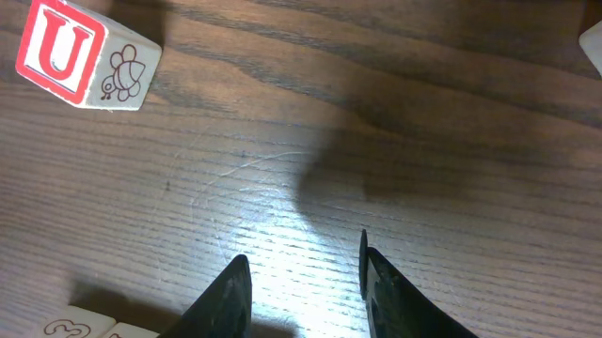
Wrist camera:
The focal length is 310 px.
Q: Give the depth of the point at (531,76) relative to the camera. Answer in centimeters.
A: 10 cm.
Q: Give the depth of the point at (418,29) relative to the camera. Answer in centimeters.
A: 11 cm.
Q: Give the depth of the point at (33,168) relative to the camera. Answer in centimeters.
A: 15 cm.
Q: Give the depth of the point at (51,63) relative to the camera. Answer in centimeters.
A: 10 cm.
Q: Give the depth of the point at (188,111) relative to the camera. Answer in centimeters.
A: 13 cm.
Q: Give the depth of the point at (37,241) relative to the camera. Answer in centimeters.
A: 16 cm.
